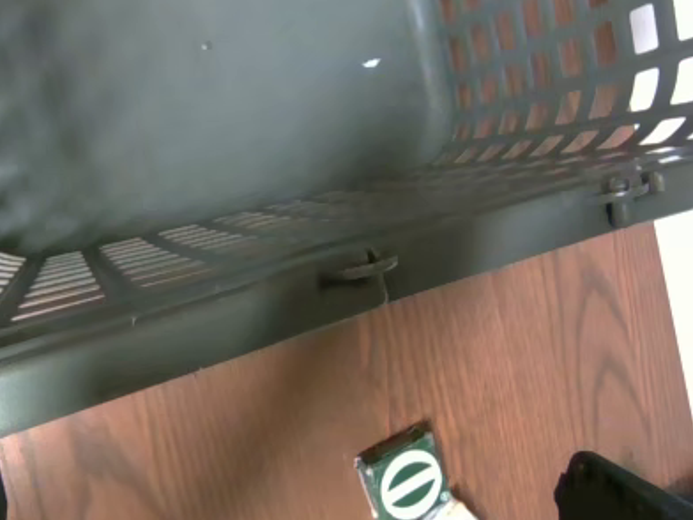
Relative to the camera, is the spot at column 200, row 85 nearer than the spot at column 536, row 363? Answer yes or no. yes
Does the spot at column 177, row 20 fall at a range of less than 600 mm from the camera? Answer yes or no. yes
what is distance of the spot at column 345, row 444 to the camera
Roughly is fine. 474 mm
